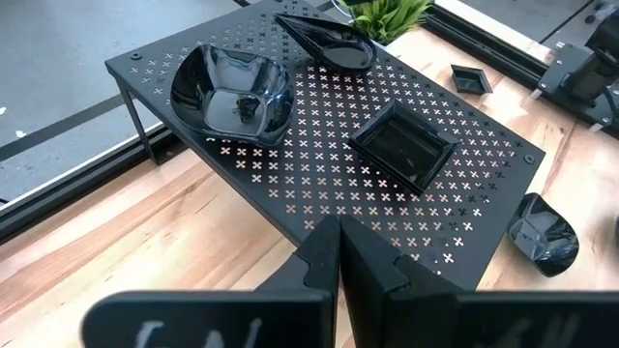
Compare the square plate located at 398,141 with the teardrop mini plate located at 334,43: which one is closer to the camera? square plate
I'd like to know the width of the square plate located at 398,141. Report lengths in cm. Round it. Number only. 6
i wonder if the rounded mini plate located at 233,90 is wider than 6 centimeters Yes.
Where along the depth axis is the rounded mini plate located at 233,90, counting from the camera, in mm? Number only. 248
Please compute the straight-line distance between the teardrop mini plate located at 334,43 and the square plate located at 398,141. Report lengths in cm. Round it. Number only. 12
